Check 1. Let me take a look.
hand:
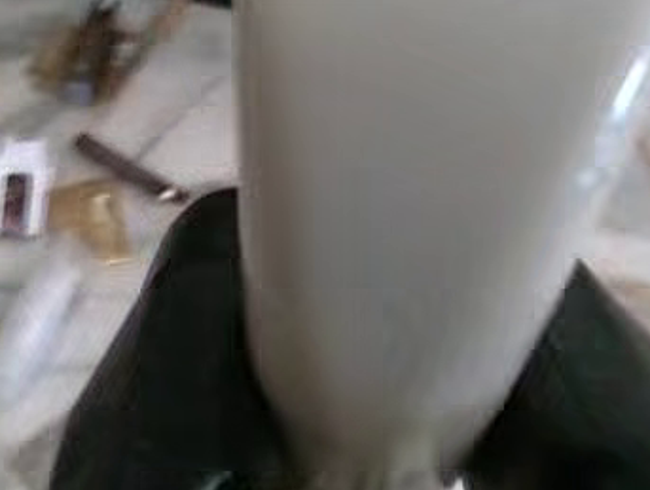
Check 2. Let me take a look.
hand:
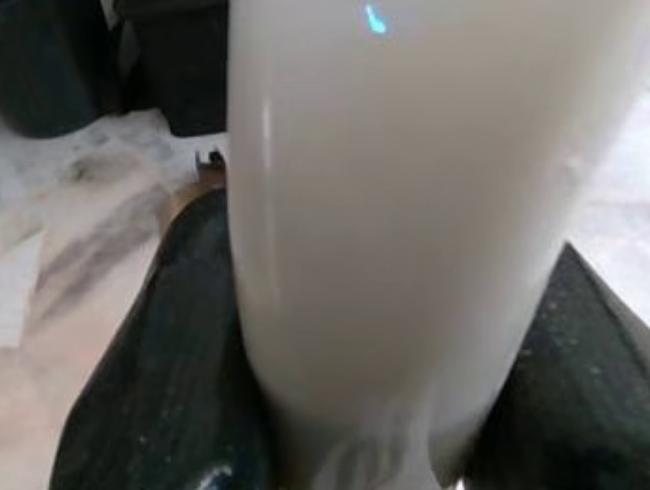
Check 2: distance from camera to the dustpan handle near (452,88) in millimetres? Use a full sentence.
Relative to the camera, the dustpan handle near (452,88) sits at a depth of 77 millimetres.
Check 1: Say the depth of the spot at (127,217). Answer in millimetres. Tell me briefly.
The scene depth at the spot at (127,217) is 988 millimetres.
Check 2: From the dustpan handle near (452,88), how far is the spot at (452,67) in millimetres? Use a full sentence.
The estimated distance from the spot at (452,67) to the dustpan handle near (452,88) is 2 millimetres.
